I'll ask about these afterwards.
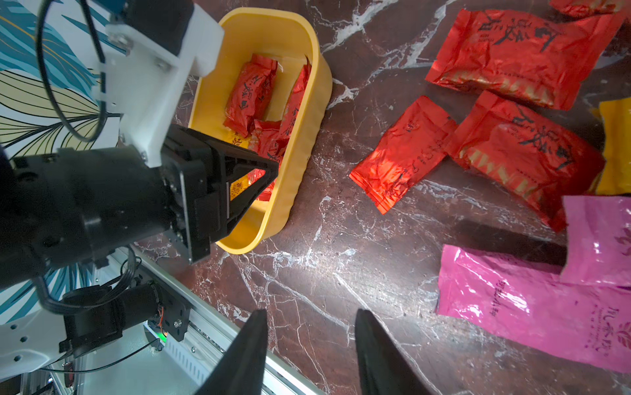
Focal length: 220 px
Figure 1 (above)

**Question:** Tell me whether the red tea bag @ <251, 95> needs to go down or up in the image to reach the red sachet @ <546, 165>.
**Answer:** Down.

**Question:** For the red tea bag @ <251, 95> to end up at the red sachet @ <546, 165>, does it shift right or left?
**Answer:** Right.

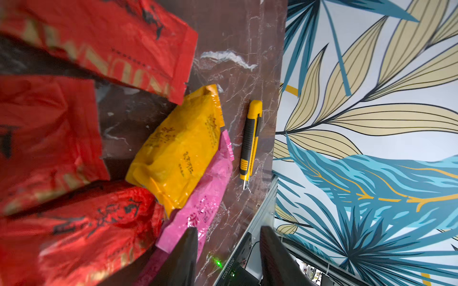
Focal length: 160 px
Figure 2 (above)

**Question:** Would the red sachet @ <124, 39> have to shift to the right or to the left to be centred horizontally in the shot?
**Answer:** Right.

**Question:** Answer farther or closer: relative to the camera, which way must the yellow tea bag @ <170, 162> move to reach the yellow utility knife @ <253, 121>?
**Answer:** Farther.

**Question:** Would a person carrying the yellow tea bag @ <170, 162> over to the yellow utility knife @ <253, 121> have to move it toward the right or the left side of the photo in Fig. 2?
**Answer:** Right.

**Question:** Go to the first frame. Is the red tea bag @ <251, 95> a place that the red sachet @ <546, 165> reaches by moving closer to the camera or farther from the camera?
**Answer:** Farther.

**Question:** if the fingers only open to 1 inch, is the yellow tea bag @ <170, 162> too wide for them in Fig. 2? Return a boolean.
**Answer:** True

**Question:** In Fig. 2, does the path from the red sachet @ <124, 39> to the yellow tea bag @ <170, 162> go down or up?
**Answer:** Down.

